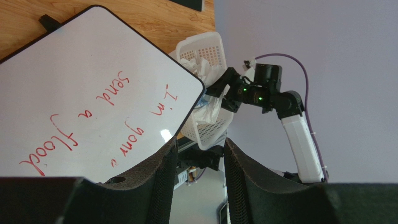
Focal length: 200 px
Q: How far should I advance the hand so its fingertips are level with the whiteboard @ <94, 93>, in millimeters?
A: 175
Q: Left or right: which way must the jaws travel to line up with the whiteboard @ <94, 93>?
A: left
